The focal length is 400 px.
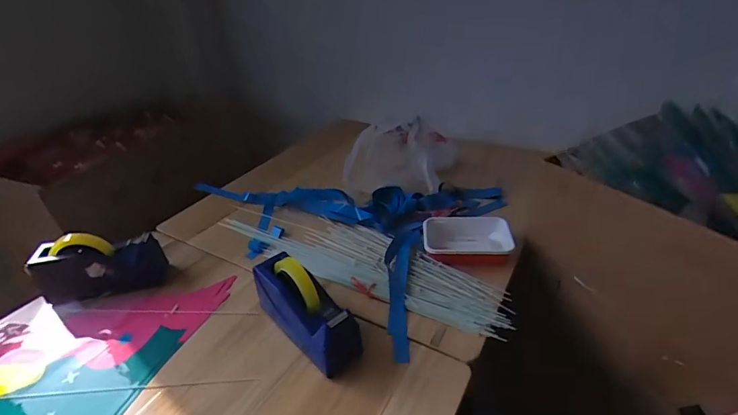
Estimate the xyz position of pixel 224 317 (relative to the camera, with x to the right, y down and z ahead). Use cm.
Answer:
(-25.7, 19.6, 70.7)

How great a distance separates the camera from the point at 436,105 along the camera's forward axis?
2.411 feet

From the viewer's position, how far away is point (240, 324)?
27.21 inches

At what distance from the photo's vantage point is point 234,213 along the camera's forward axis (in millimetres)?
992

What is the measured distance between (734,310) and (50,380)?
3.284ft

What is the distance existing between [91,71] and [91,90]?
0.058m

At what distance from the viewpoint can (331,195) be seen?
102.3 centimetres

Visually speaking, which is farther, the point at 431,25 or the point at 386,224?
the point at 386,224

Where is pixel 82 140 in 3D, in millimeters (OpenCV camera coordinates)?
(-857, -200, 1191)

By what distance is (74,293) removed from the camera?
735mm

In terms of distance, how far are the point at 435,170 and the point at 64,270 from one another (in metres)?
0.851

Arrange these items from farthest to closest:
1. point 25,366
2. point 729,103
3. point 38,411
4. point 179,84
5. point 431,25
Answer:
point 179,84 → point 729,103 → point 25,366 → point 38,411 → point 431,25

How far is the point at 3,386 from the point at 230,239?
428mm

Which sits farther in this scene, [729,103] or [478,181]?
[478,181]

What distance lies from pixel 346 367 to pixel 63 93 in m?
1.092

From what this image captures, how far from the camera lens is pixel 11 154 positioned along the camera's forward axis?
44.61 inches

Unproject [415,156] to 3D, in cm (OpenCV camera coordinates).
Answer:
(12.2, -13.4, 103.6)

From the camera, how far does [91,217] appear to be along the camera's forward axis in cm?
104.6

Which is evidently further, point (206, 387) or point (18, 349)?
point (18, 349)

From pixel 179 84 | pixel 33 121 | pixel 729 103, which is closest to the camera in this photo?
pixel 729 103

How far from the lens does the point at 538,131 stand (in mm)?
863

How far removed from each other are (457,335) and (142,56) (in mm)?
1553

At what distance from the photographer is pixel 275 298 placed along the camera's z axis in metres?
0.628
